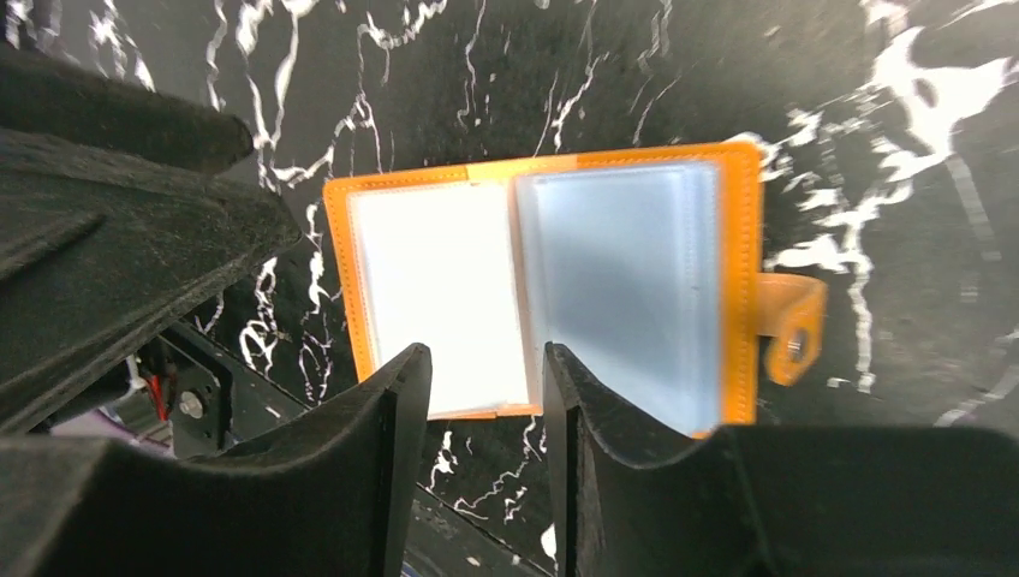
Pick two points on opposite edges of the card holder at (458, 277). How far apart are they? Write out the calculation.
Real size ≈ 16.8 cm
Edges: (347, 315), (816, 280)
Size in the image = √((816 - 347)² + (315 - 280)²) = 470 px
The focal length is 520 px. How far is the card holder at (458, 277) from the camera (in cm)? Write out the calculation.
Distance from the camera = focal length × real size / size in the image = 520 × 16.8 / 470 = 18.6 cm
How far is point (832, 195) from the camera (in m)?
0.15
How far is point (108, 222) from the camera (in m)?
0.09
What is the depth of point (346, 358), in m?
0.27
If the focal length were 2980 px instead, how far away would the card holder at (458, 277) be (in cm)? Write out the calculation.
Distance from the camera = focal length × real size / size in the image = 2980 × 16.8 / 470 = 106.5 cm
